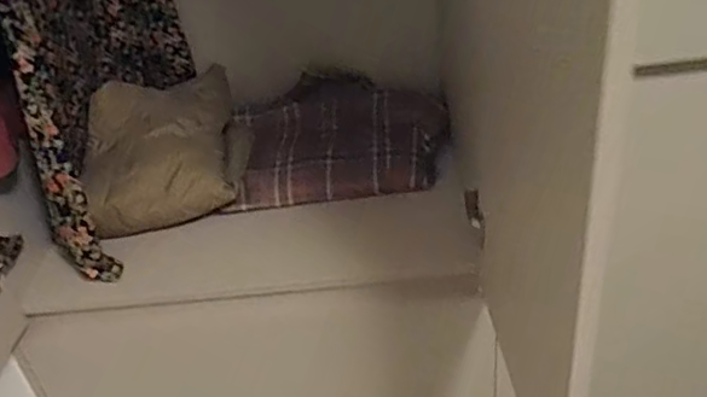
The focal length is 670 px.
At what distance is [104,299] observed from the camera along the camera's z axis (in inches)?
48.05

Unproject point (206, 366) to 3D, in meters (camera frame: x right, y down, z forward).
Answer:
(-0.296, 0.337, 1.339)

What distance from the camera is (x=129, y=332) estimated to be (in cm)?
126.9

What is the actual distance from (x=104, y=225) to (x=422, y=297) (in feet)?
1.934

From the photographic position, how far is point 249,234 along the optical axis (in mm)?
1276

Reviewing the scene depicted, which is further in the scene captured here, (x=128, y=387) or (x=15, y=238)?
(x=128, y=387)

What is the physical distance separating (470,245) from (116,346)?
692mm

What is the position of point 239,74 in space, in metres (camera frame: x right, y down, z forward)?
(-0.254, -0.278, 1.504)

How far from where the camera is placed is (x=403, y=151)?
4.276 ft

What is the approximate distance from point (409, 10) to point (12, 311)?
37.71 inches

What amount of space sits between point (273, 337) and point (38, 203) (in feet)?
1.643

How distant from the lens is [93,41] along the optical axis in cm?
125.7

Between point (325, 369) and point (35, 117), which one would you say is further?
point (325, 369)

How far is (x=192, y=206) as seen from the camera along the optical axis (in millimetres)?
1238

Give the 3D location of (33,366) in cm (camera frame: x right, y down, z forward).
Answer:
(-59.1, 31.0, 122.1)

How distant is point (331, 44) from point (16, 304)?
2.693ft

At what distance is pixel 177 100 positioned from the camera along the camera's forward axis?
56.40 inches

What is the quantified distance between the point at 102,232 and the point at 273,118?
437 mm

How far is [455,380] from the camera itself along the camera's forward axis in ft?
4.015

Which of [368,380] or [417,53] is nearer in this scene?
[368,380]

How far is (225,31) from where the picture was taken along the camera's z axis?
58.06 inches

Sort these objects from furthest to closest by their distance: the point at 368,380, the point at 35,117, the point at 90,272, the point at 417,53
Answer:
the point at 417,53 → the point at 368,380 → the point at 90,272 → the point at 35,117

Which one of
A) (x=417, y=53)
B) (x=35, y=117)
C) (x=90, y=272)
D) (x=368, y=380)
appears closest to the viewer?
(x=35, y=117)
